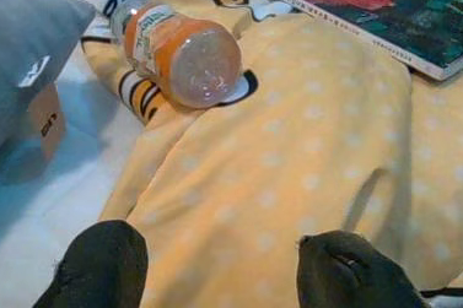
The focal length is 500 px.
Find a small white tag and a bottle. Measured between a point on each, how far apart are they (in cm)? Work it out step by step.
Small white tag: pixel (35, 71), depth ≈ 35.1 cm
Bottle: pixel (190, 55), depth ≈ 33.1 cm
Gap in the image plane ≈ 11.0 cm
Depth gap = 35.1 - 33.1 = 2.0 cm
Straight-line distance = √(gap in the image plane² + depth gap²) = √(11.0² + 2.0²) = 11.2 cm
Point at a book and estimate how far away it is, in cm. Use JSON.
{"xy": [439, 19], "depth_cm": 41.9}
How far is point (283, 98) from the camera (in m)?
0.339
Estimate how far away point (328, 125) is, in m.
0.317
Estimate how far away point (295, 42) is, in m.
0.381
